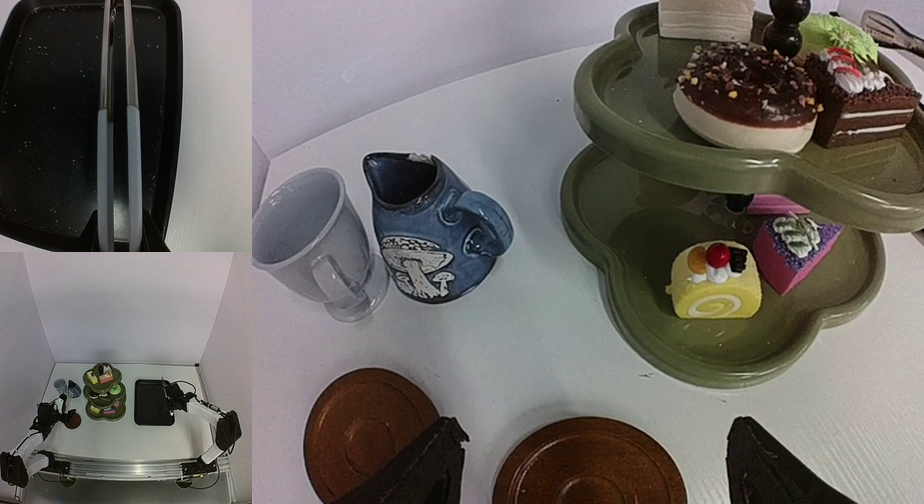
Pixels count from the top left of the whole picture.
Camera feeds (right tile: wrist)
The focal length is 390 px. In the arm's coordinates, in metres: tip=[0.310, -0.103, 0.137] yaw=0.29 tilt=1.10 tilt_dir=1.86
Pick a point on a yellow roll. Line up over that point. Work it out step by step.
Yellow roll: pixel (714, 281)
Where the gripper would land: (598, 473)
Offset right in the picture ≈ 0.068 m
Offset up in the picture ≈ 0.102 m
Picture right, in the arm's axes = (cos(yaw), sin(yaw)) = (cos(0.29), sin(0.29)) = (0.958, 0.286)
Picture up, in the arm's axes = (-sin(yaw), cos(yaw)) = (-0.286, 0.958)
Move = offset right * picture right + offset up * picture up = 0.068 * (0.958, 0.286) + 0.102 * (-0.286, 0.958) = (0.036, 0.117) m
New position = tip + move = (0.310, -0.103) + (0.036, 0.117) = (0.346, 0.014) m
Distance to move = sqrt(0.036^2 + 0.117^2) = 0.122 m
Lined up before the move (within 0.02 m)? 0.122 >= 0.02, so no
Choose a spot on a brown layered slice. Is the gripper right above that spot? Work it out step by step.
Brown layered slice: pixel (860, 87)
Where the gripper would land: (598, 473)
Offset right in the picture ≈ 0.122 m
Offset up in the picture ≈ 0.128 m
Picture right, in the arm's axes = (cos(yaw), sin(yaw)) = (cos(0.29), sin(0.29)) = (0.958, 0.286)
Picture up, in the arm's axes = (-sin(yaw), cos(yaw)) = (-0.286, 0.958)
Move = offset right * picture right + offset up * picture up = 0.122 * (0.958, 0.286) + 0.128 * (-0.286, 0.958) = (0.080, 0.158) m
New position = tip + move = (0.310, -0.103) + (0.080, 0.158) = (0.390, 0.055) m
Distance to move = sqrt(0.080^2 + 0.158^2) = 0.177 m
Lined up (within 0.02 m)? 0.177 >= 0.02, so no
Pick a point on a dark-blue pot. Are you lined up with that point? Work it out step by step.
Dark-blue pot: pixel (432, 224)
Where the gripper would land: (598, 473)
Offset right in the picture ≈ -0.104 m
Offset up in the picture ≈ 0.133 m
Picture right, in the arm's axes = (cos(yaw), sin(yaw)) = (cos(0.29), sin(0.29)) = (0.958, 0.286)
Picture up, in the arm's axes = (-sin(yaw), cos(yaw)) = (-0.286, 0.958)
Move = offset right * picture right + offset up * picture up = -0.104 * (0.958, 0.286) + 0.133 * (-0.286, 0.958) = (-0.138, 0.098) m
New position = tip + move = (0.310, -0.103) + (-0.138, 0.098) = (0.172, -0.005) m
Distance to move = sqrt((-0.138)^2 + 0.098^2) = 0.169 m
Lined up (within 0.02 m)? 0.169 >= 0.02, so no
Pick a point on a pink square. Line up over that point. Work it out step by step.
Pink square: pixel (795, 247)
Where the gripper would land: (598, 473)
Offset right in the picture ≈ 0.137 m
Offset up in the picture ≈ 0.133 m
Picture right, in the arm's axes = (cos(yaw), sin(yaw)) = (cos(0.29), sin(0.29)) = (0.958, 0.286)
Picture up, in the arm's axes = (-sin(yaw), cos(yaw)) = (-0.286, 0.958)
Move = offset right * picture right + offset up * picture up = 0.137 * (0.958, 0.286) + 0.133 * (-0.286, 0.958) = (0.093, 0.167) m
New position = tip + move = (0.310, -0.103) + (0.093, 0.167) = (0.403, 0.064) m
Distance to move = sqrt(0.093^2 + 0.167^2) = 0.191 m
Lined up before the move (within 0.02 m)? 0.191 >= 0.02, so no
